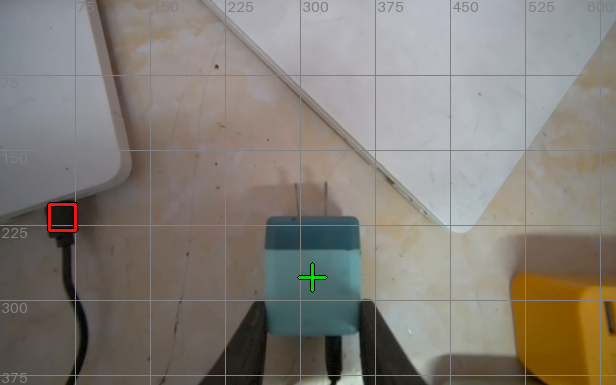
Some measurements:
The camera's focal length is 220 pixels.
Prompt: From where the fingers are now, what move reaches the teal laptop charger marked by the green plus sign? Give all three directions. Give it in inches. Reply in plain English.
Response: To get to the teal laptop charger marked by the green plus sign: 0.0 in right, 0.7 in up and 0.1 in forward.

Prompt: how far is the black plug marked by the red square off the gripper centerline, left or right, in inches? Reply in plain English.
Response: For the black plug marked by the red square: 4.5 in left.

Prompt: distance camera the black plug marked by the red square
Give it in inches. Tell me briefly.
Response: It's 3.9 in away.

